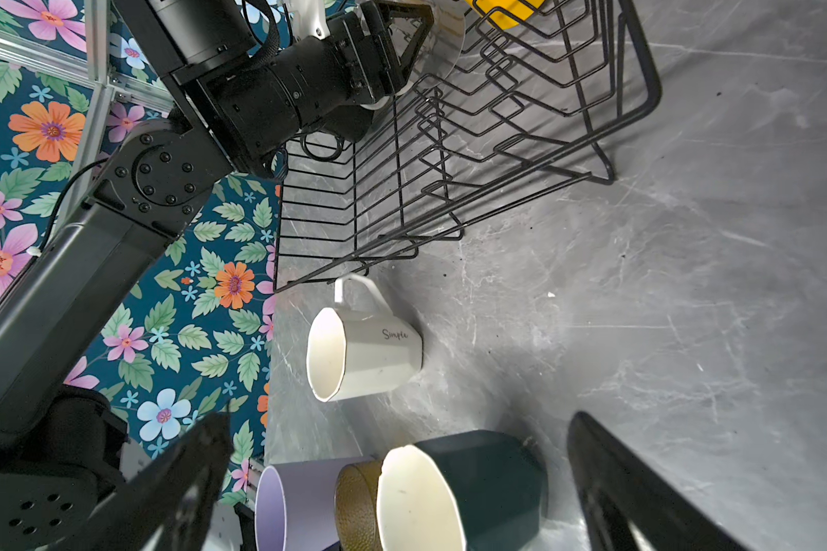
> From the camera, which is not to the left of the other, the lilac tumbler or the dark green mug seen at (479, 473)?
the dark green mug
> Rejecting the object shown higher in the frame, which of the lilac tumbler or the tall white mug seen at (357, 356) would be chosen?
the lilac tumbler
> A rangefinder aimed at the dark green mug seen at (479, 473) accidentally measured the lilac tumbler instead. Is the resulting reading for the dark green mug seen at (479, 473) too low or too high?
too high
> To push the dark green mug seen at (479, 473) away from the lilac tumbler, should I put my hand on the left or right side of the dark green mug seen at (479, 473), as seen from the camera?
left
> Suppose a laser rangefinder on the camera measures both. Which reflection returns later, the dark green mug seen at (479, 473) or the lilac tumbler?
the lilac tumbler
